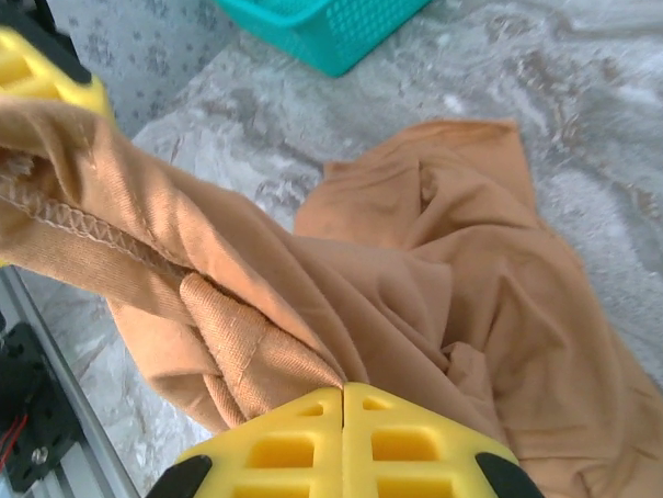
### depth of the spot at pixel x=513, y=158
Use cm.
35 cm

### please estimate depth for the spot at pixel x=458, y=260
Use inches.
12 in

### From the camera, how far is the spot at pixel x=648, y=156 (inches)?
13 in

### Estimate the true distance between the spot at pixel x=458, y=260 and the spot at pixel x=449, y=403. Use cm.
17 cm

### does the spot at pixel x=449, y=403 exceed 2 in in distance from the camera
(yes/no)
Yes

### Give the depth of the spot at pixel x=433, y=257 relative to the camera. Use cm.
30 cm

